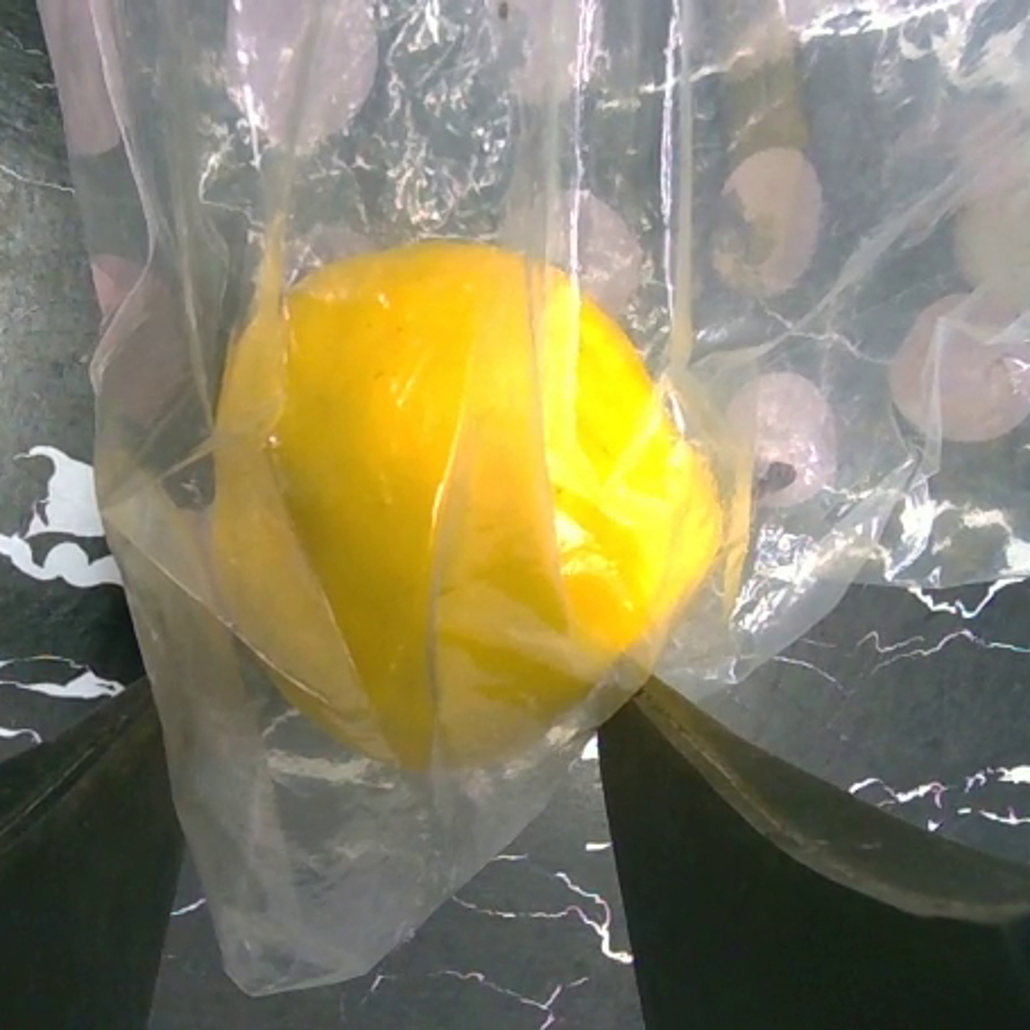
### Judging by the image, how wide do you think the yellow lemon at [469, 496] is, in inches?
approximately 2.6 inches

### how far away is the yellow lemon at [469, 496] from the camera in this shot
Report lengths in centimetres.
approximately 12.0 centimetres

